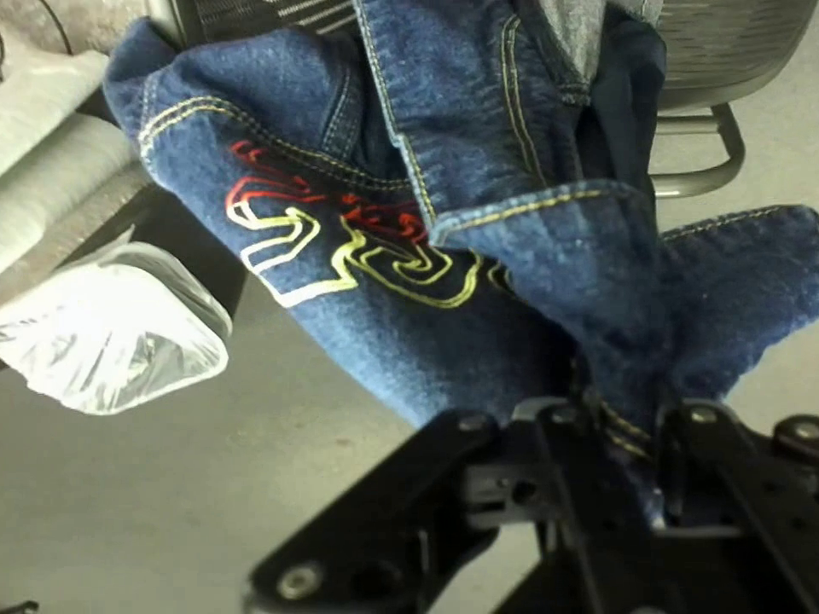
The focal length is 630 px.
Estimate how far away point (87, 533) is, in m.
2.49
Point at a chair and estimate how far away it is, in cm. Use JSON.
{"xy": [734, 51], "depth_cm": 85.7}
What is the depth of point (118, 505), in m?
2.36
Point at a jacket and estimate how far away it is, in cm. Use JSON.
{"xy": [487, 112], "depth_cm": 16.6}
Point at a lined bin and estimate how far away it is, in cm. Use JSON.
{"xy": [113, 324], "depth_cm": 106.5}
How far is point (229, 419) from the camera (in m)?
2.05
